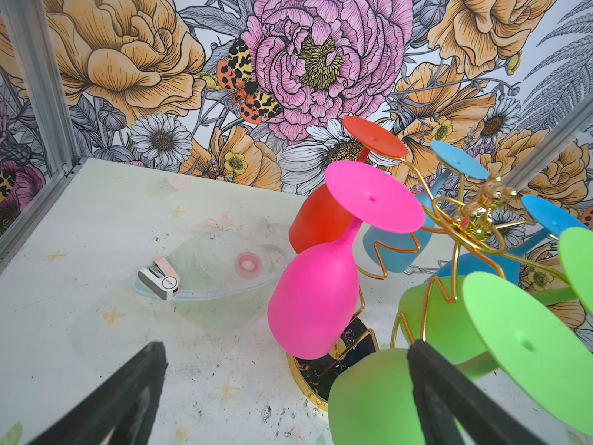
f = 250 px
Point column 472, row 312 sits 13.2 cm from the camera.
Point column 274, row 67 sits 49.6 cm from the camera.
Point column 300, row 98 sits 54.5 cm from the camera.
